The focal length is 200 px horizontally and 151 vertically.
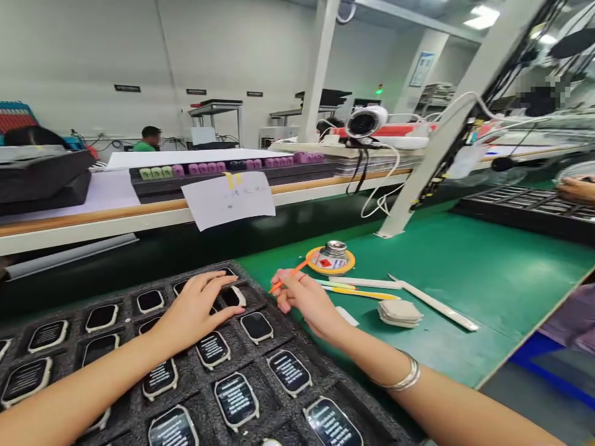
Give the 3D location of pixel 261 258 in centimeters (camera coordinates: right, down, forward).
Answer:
(-10.6, 13.6, 56.8)

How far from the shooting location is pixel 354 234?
2.212ft

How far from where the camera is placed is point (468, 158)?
1.853 feet

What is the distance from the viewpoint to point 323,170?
16.04 inches

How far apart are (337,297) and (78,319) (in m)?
0.433

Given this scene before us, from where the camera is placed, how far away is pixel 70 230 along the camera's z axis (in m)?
0.177

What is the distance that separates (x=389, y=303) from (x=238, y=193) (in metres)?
0.340

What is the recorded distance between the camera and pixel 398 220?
2.169 feet

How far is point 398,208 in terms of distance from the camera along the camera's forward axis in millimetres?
647

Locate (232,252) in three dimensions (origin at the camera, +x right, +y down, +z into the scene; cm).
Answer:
(-29.7, 18.3, 86.6)

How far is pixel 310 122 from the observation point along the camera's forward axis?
761mm

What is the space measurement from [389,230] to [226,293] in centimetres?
53.9

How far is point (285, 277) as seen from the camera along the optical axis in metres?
0.297

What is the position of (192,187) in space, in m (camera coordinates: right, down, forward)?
(-0.143, -0.066, 0.249)

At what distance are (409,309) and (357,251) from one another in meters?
0.238

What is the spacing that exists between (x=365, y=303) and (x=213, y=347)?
27.7 centimetres

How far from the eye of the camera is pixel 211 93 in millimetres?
2557

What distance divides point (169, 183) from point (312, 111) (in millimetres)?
707
